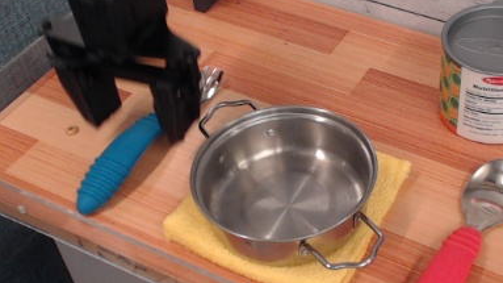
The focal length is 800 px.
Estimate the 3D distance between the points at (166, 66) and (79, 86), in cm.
6.1
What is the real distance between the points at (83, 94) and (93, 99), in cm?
1.1
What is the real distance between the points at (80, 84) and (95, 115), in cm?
2.6
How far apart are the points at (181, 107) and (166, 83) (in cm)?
1.8
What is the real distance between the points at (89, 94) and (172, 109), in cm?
6.3
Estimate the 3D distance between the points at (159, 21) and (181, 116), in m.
0.055
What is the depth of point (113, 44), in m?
0.431
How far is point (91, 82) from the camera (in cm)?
48.0
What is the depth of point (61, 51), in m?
0.461
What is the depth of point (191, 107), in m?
0.477
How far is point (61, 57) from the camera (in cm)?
45.9
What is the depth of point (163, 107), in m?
0.450
